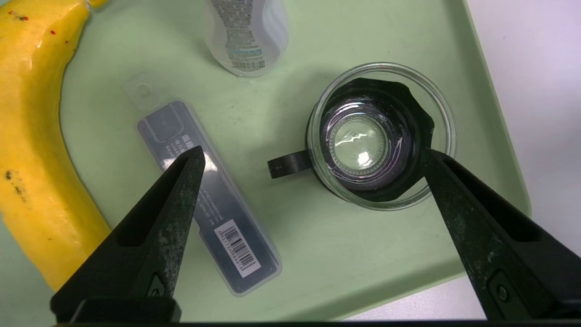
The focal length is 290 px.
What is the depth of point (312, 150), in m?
0.149
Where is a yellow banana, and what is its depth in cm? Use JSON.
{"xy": [32, 136], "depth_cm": 15.7}
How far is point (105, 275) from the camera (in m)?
0.065
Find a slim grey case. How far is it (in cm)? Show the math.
Position in the image: (208, 199)
Opposite edges: (159, 108), (260, 283)
Size in the image = sqrt((260 - 159)**2 + (283 - 108)**2) = 202 px
Physical size ~ 12.2 cm
Depth = focal length * physical size / size in the image = 290 * 12.2 / 202 = 17.5 cm
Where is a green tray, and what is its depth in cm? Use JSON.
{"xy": [317, 254], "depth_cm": 19.4}
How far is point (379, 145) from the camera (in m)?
0.197
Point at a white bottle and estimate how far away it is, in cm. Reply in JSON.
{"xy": [247, 36], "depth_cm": 13.5}
